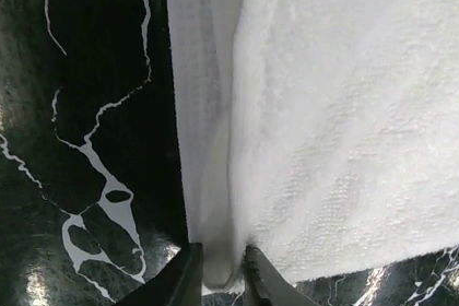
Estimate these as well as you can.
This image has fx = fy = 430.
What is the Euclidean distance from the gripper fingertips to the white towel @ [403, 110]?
8.0 centimetres
